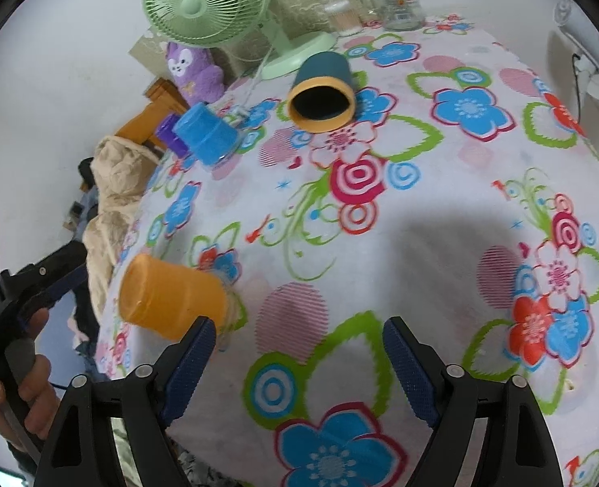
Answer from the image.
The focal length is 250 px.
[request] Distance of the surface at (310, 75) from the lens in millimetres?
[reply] 198 mm
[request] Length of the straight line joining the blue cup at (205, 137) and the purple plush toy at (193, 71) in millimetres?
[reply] 332 mm
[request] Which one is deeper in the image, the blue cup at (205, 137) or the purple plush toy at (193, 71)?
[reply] The purple plush toy
